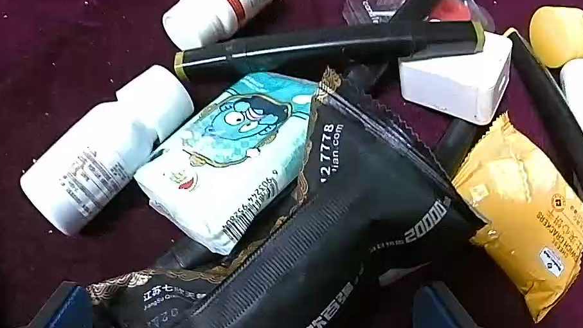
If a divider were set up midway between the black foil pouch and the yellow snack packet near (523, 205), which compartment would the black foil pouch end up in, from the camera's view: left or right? left
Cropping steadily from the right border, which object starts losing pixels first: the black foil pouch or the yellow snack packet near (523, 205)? the yellow snack packet
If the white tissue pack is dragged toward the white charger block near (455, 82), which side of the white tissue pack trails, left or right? left
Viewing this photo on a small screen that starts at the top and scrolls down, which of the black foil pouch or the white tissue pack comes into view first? the white tissue pack
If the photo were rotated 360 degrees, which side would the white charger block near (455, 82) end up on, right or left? right
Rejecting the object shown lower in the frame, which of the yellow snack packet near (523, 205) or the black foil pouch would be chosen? the yellow snack packet
